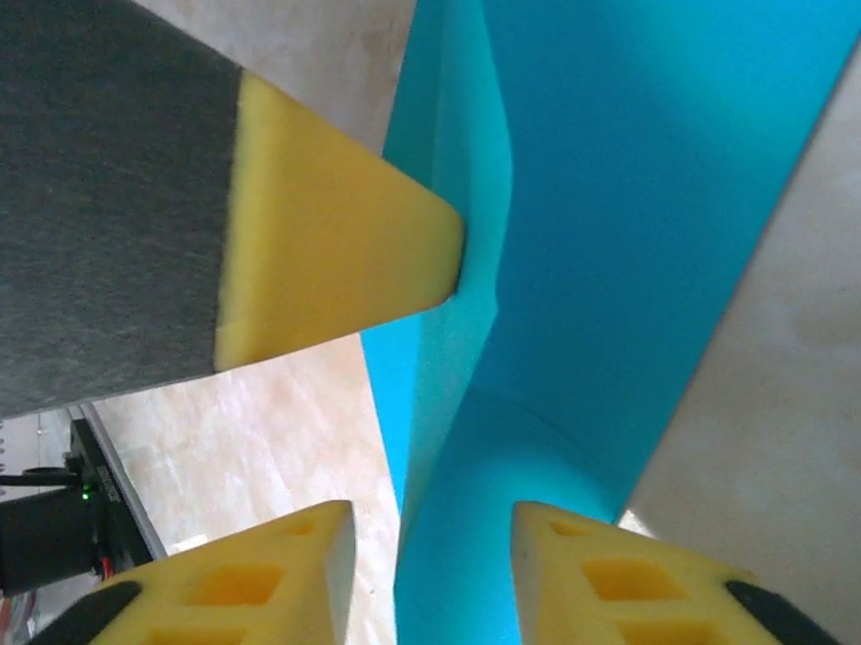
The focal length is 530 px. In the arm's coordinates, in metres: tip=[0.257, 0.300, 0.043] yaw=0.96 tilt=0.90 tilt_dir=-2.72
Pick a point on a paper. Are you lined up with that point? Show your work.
Paper: at (646, 202)
Spot straight below the gripper: (525, 492)
Offset right in the image ≈ 0.023 m
Offset up in the image ≈ 0.058 m
Image right, in the arm's axes = (cos(yaw), sin(yaw)) = (cos(0.96), sin(0.96)) = (0.574, 0.819)
Image up, in the arm's axes = (-sin(yaw), cos(yaw)) = (-0.819, 0.574)
Move = offset right * image right + offset up * image up = 0.023 * (0.574, 0.819) + 0.058 * (-0.819, 0.574) = (-0.034, 0.052) m
Goal = tip + move = (0.257, 0.300) + (-0.034, 0.052) = (0.223, 0.352) m
Length of the move = sqrt((-0.034)^2 + 0.052^2) = 0.062 m
Lined up (within 0.02 m)? 0.062 >= 0.02, so no
